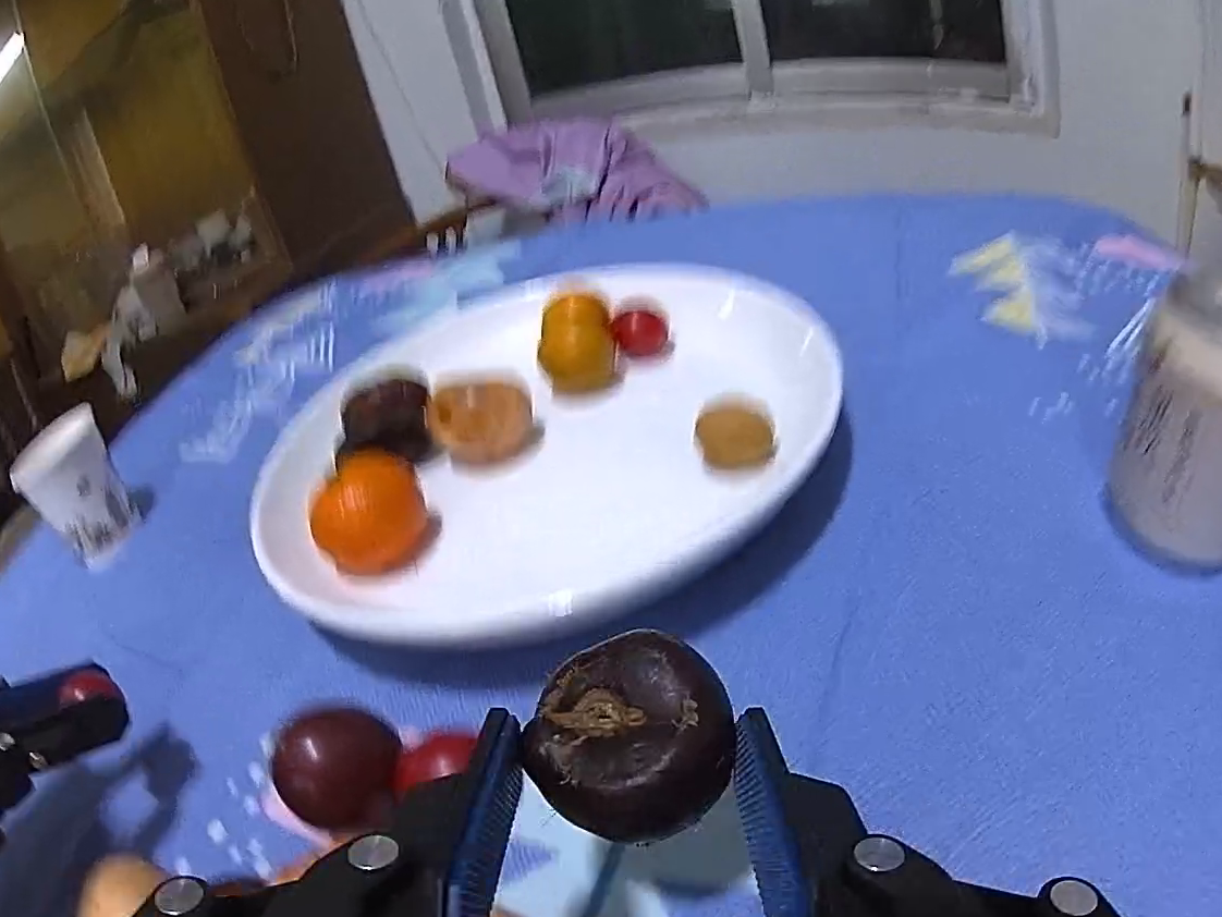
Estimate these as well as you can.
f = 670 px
Width of the dark wrinkled fruit please. In centimetres, please.
3.9 cm

